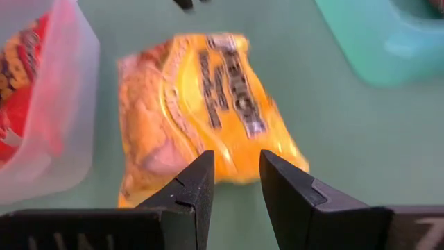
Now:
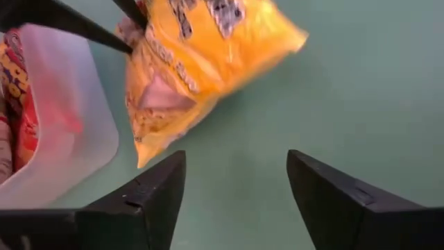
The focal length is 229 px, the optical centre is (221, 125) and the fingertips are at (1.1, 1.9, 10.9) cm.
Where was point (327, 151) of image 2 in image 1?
out of view
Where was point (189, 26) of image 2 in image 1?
[219, 121]
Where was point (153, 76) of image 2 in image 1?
[165, 141]
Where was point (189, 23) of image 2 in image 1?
[219, 119]
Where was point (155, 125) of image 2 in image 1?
[149, 186]
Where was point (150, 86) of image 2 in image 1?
[159, 150]
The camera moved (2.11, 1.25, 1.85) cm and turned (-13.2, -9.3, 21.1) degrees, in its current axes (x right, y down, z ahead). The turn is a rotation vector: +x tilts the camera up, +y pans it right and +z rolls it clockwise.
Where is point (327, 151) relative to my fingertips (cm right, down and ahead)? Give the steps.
Same point in image 1: out of view, so can't triangulate
Estimated depth ≈ 12.6 cm
Right of the camera = (x − centre x) × depth ÷ focal length = (327 − 221) × 12.6 ÷ 229 = 5.8 cm
Down from the camera = (y − centre y) × depth ÷ focal length = (151 − 125) × 12.6 ÷ 229 = 1.4 cm
From the fingertips = (right, down, depth) − fingertips = (5.8, 1.4, 12.6) − (1.1, 1.9, 10.9) = (4.7, -0.5, 1.7) cm
Between the fingers? no
